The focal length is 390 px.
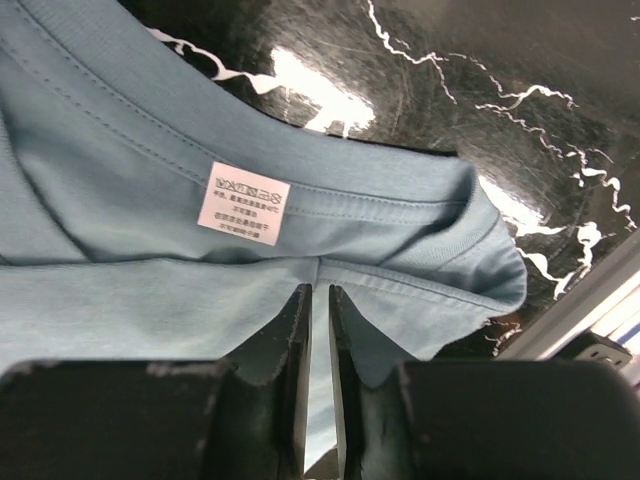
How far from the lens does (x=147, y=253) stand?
5.47 inches

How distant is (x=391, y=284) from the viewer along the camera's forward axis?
17.4 centimetres

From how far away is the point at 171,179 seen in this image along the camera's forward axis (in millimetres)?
125

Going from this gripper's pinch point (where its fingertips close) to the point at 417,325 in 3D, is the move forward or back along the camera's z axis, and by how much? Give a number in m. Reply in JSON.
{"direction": "forward", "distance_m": 0.047}

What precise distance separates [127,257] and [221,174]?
4.6cm

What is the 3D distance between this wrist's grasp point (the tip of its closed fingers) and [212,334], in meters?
0.054

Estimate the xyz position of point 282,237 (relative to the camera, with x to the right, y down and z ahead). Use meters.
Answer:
(-0.016, -0.003, 0.147)

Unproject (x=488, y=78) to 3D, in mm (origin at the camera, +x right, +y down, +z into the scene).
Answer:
(57, -58, 135)

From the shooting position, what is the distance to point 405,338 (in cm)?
20.2

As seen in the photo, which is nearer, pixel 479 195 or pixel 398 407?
pixel 398 407

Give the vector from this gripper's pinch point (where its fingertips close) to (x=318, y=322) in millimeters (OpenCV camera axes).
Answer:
(-1, 16, 29)

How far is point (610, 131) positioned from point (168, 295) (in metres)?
0.194

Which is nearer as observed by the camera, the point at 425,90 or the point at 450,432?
the point at 450,432

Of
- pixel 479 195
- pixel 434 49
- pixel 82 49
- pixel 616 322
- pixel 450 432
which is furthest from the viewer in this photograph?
pixel 616 322

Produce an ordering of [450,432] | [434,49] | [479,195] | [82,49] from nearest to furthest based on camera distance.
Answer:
1. [450,432]
2. [82,49]
3. [434,49]
4. [479,195]

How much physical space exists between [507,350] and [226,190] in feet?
0.696

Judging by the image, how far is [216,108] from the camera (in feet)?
0.381

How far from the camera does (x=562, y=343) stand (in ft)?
0.863

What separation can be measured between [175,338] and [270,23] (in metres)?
0.125

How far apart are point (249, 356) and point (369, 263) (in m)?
0.095

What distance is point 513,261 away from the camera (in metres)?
0.186

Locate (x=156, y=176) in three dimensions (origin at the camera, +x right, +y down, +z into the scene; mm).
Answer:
(-53, -21, 123)

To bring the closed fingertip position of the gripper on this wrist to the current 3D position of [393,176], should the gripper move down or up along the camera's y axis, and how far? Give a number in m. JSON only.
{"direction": "up", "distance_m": 0.045}

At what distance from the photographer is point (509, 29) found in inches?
4.99

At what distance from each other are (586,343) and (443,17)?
24.6 cm

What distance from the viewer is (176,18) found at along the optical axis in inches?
3.98

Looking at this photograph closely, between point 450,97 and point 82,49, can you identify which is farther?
point 450,97
